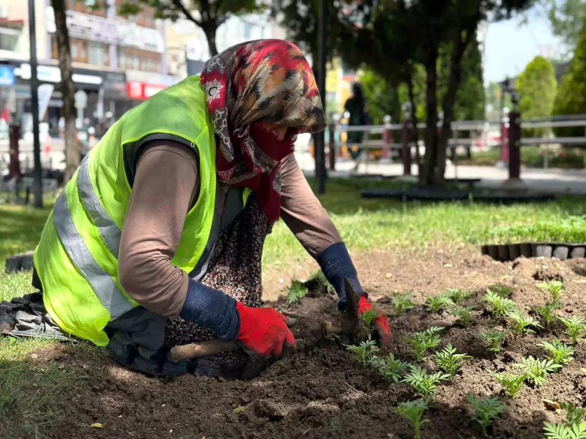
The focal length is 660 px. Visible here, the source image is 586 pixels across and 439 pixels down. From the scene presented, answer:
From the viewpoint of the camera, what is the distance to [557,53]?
150ft

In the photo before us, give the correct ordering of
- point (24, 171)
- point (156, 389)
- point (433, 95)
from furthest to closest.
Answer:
point (24, 171) > point (433, 95) > point (156, 389)

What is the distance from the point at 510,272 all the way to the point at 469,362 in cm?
145

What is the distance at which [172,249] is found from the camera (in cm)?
212

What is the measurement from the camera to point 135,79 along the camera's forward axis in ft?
138

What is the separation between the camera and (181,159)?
2.08 metres

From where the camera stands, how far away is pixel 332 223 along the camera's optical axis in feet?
9.69

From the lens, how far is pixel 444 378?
7.13ft

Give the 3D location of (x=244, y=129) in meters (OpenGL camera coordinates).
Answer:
(-0.16, 0.30, -2.19)

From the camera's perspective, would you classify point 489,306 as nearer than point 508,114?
Yes

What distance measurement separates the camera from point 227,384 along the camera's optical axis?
240cm

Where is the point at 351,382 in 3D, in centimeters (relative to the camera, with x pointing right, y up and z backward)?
(20, -56, -226)

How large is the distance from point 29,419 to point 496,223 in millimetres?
4139

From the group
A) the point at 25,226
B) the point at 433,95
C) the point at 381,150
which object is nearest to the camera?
the point at 25,226

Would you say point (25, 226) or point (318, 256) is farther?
point (25, 226)

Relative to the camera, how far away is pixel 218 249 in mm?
2580

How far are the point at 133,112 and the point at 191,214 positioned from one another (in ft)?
1.37

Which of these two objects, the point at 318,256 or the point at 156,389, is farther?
the point at 318,256

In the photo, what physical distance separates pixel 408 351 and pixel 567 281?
4.23ft

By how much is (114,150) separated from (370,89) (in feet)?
67.0

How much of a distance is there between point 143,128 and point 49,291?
2.70 ft

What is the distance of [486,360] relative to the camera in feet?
7.69

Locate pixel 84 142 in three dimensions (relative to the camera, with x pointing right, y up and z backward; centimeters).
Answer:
(-642, 237, -2033)
